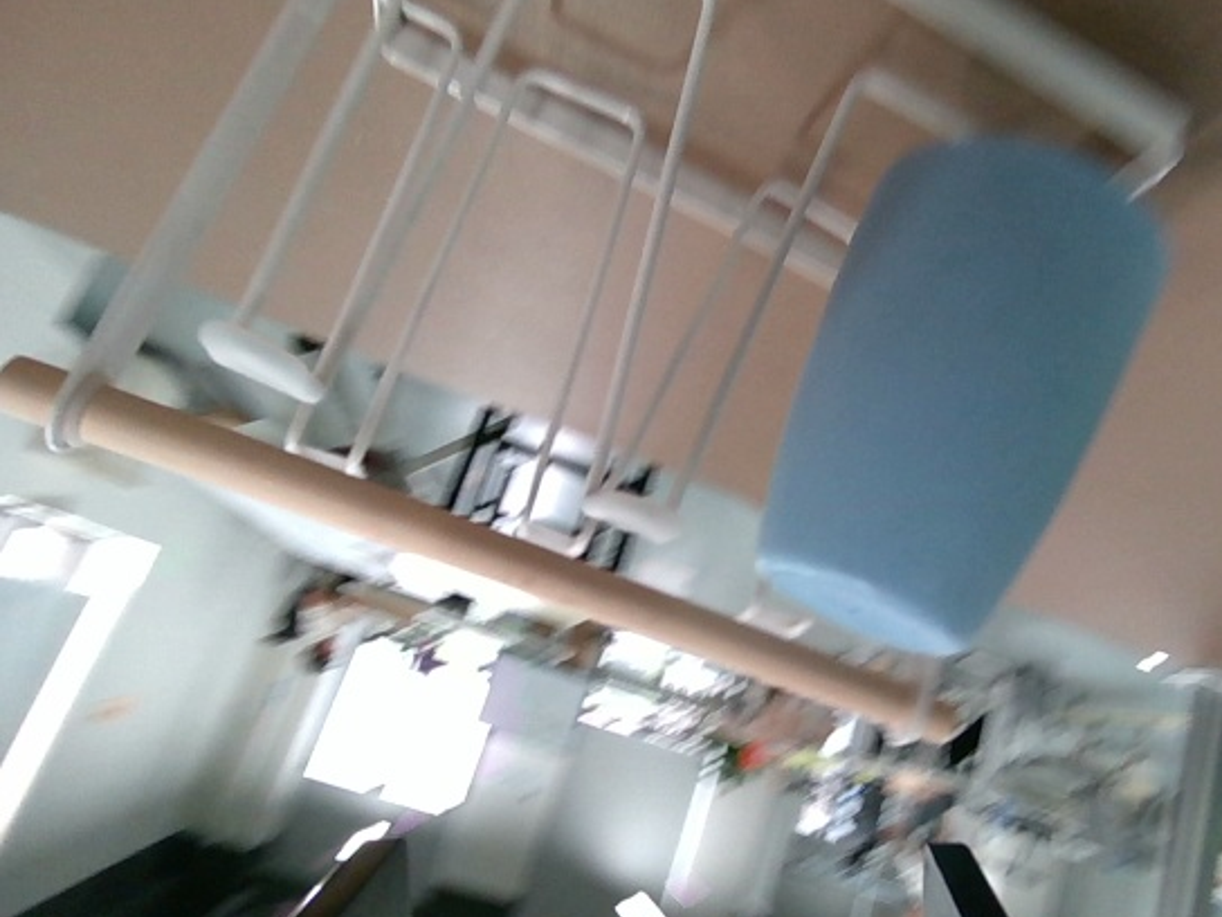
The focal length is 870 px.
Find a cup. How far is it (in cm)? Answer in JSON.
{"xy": [964, 394], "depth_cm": 18.2}
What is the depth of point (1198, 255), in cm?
28.1
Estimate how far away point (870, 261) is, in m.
0.205
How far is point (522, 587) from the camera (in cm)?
21.9
